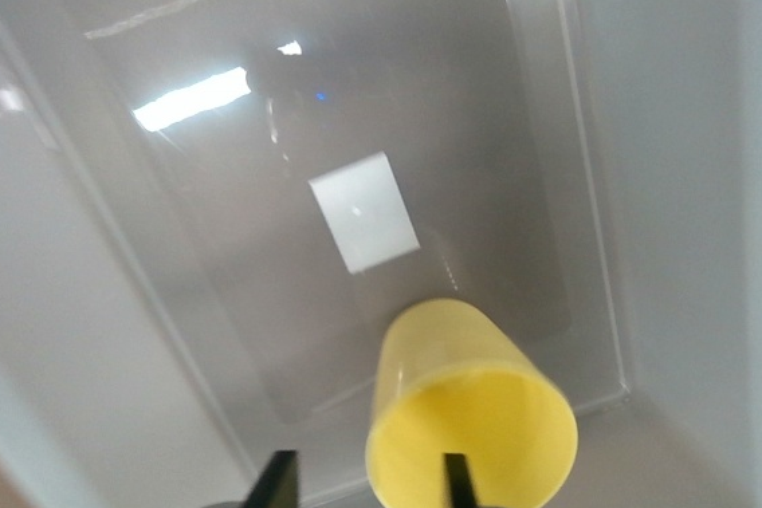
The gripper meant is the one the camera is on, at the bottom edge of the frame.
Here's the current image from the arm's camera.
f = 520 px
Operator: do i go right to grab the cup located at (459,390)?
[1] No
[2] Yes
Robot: 2
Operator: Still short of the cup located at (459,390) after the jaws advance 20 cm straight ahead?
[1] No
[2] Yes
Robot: 1
